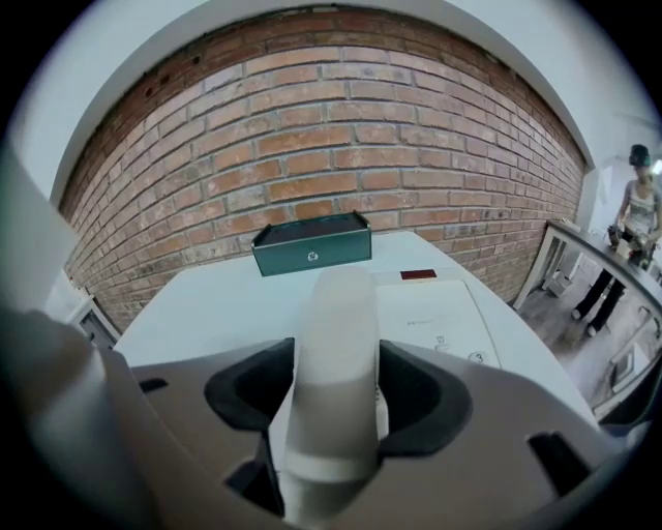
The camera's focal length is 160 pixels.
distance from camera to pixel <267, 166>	338 millimetres
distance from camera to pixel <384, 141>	331 millimetres
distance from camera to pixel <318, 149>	332 millimetres
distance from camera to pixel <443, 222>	455 millimetres
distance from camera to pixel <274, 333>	205 millimetres
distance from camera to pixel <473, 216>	453 millimetres
